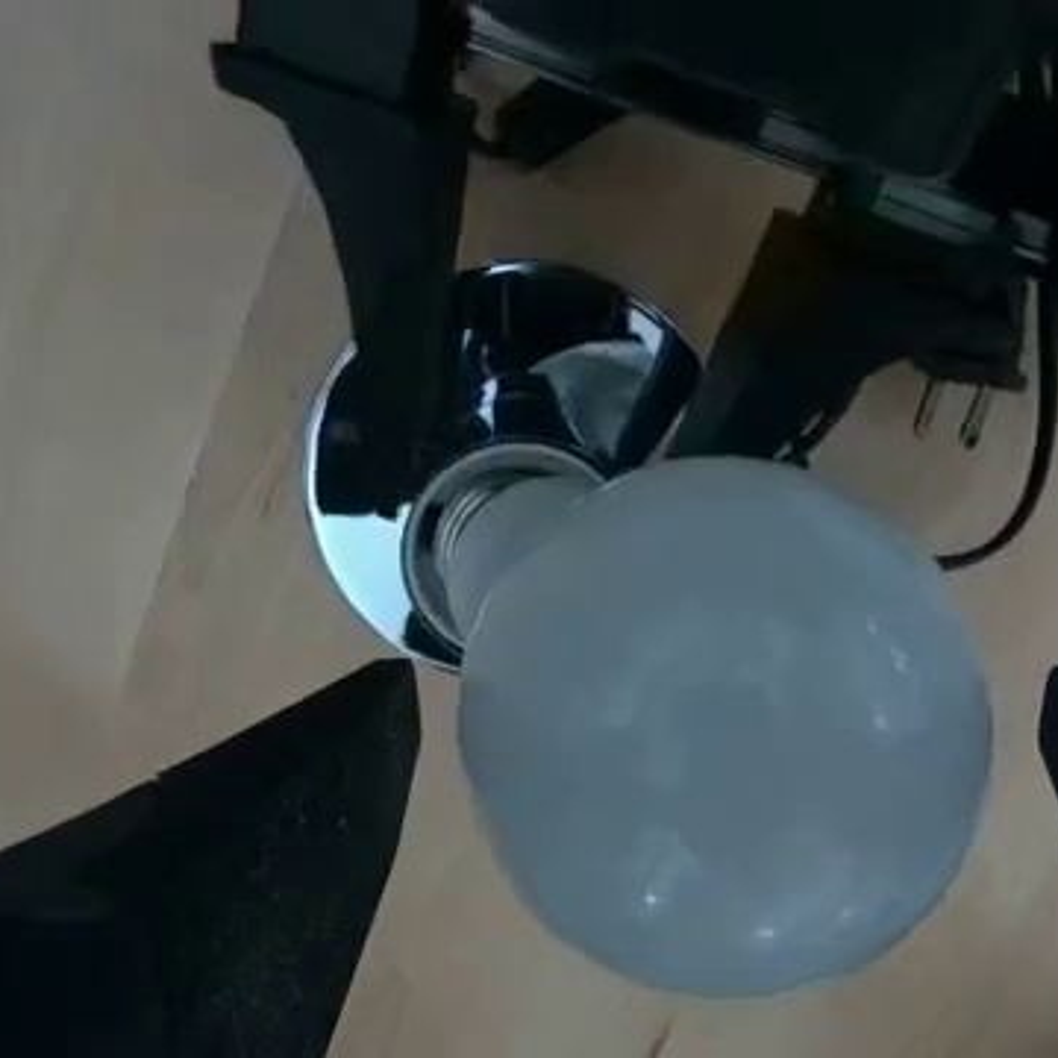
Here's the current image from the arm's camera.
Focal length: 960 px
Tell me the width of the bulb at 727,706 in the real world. Something like 52mm.
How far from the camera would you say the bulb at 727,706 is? 89mm or so.
